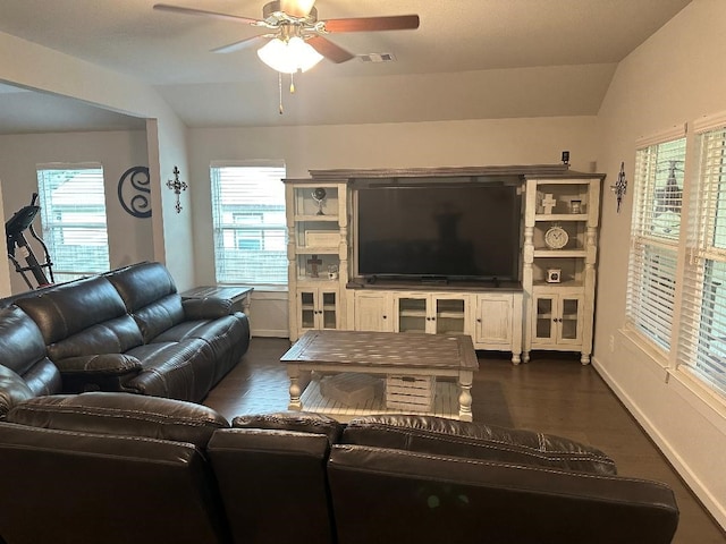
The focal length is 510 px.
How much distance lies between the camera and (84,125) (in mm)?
5762

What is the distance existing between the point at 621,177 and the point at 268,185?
11.5ft

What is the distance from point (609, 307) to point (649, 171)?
127cm

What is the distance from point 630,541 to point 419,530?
0.50 meters

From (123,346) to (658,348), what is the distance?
146 inches

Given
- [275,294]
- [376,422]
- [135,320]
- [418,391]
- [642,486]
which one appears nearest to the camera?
[642,486]

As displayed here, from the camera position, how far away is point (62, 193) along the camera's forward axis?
6.14 m

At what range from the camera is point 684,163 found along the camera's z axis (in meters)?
3.01

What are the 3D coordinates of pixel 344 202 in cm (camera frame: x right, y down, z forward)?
(-19, -70, 511)

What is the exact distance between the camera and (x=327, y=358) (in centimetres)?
344

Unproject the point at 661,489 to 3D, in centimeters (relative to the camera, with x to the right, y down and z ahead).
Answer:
(70, 51, 120)

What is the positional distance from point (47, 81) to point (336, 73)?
224 centimetres

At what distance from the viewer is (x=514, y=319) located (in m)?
4.83

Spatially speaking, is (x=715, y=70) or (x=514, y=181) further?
(x=514, y=181)

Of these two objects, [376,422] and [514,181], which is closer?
[376,422]

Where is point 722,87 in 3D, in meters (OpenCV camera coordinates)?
(1.81, -0.93, 2.58)

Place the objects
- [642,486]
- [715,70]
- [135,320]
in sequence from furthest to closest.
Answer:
[135,320] > [715,70] > [642,486]

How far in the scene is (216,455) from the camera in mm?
1404

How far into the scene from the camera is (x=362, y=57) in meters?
4.04

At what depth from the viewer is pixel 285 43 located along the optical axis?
2.68 m

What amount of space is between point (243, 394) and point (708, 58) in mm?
3769

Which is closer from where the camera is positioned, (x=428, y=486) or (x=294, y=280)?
(x=428, y=486)

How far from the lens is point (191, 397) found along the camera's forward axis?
3.70m
